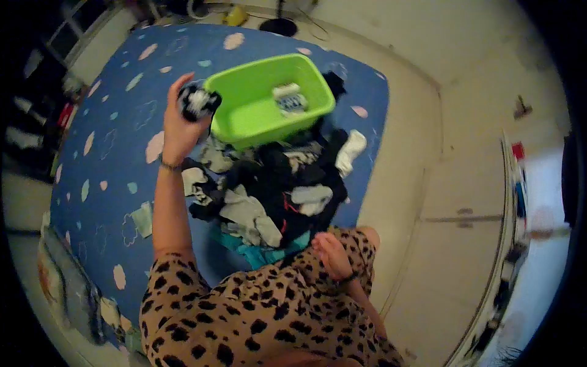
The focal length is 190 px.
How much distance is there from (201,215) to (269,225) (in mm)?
249

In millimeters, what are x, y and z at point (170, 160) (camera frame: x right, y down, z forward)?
(-198, -31, 266)

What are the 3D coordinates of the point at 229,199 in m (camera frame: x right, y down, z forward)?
(-0.162, 0.054, 0.485)

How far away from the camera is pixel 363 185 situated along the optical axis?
64.0cm

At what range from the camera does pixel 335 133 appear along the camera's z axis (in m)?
0.652

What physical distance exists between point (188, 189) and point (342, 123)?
592 mm

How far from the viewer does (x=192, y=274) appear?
10.63 inches

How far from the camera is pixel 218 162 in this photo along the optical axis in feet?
1.956

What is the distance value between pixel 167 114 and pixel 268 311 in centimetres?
35.0

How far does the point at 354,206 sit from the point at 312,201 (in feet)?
0.616

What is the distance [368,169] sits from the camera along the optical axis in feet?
2.156

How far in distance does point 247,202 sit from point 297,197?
0.450ft

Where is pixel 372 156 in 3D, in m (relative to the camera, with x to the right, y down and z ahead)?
(0.309, -0.086, 0.665)

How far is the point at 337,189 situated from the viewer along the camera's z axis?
23.68 inches

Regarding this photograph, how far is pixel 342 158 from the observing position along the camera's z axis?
23.73 inches

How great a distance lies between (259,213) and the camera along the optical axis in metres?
0.500

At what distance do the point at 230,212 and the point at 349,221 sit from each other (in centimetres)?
39.0

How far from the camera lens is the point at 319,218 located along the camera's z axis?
548 millimetres
